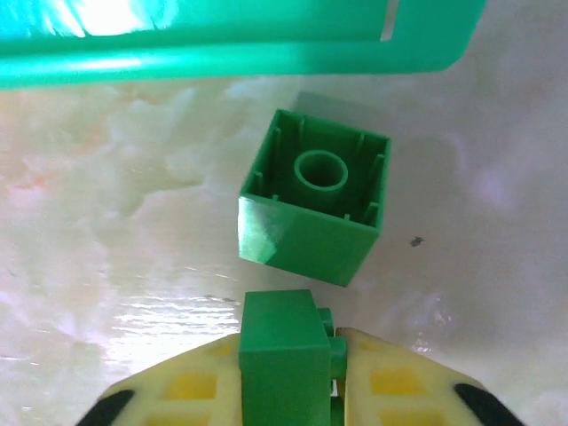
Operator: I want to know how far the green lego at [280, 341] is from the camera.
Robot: Approximately 0.073 meters
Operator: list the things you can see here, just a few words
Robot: two green toy bricks, a glossy green plastic container, yellowish gripper fingers
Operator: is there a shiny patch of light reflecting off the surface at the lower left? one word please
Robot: yes
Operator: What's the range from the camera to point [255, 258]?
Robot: Approximately 0.094 meters
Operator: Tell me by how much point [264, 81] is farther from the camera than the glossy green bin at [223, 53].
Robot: Approximately 0.031 meters
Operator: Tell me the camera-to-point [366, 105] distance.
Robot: Approximately 0.099 meters
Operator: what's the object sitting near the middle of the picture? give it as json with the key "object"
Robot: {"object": "green toy building brick"}
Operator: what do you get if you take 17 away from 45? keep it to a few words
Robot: it's 28
